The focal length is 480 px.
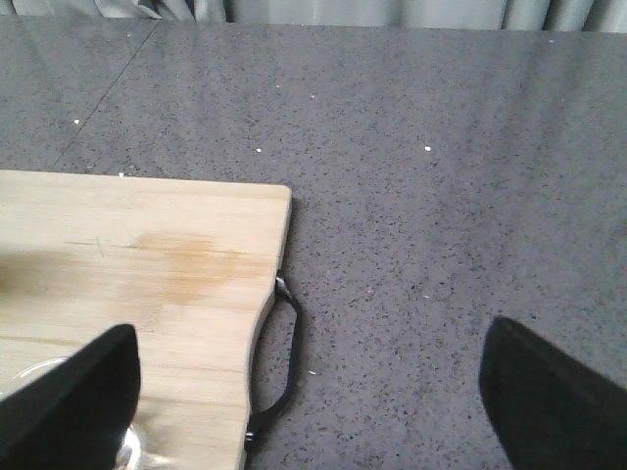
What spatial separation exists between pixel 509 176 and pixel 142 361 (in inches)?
12.53

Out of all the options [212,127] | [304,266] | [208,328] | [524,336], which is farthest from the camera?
[212,127]

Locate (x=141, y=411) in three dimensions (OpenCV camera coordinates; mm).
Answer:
(-93, 99, 256)

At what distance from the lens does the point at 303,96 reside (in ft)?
1.64

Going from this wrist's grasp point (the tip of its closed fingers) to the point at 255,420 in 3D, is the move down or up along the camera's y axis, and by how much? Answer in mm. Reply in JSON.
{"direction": "down", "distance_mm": 72}

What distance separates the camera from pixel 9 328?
0.960 ft

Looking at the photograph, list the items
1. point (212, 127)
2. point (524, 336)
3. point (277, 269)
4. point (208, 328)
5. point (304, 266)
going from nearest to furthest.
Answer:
point (524, 336) < point (208, 328) < point (277, 269) < point (304, 266) < point (212, 127)

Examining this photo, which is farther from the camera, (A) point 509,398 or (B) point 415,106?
(B) point 415,106

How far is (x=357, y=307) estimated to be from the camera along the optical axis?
0.32 meters

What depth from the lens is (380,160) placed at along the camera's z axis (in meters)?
0.43

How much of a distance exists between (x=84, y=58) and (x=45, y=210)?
0.27 metres

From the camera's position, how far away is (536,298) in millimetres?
324

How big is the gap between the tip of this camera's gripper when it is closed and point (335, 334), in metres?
0.19

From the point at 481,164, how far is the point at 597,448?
1.214 feet

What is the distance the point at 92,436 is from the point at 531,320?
28.6 cm

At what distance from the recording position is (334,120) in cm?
47.0

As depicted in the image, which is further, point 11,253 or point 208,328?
point 11,253

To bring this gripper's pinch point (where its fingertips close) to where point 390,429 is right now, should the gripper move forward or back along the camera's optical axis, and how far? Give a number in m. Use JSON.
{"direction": "forward", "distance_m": 0.148}

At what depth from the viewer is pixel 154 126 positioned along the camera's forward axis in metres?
0.47

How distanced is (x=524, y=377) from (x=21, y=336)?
29.3 centimetres

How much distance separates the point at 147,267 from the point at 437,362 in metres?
0.20

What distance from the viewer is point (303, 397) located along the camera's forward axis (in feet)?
0.91

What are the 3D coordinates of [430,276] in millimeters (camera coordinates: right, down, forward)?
(79, 37, 337)

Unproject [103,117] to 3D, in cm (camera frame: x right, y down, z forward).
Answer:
(-21.1, -10.5, 47.6)

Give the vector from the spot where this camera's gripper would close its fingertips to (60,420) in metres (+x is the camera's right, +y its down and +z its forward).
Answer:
(-0.044, 0.001, -0.036)

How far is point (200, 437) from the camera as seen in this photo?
0.807ft
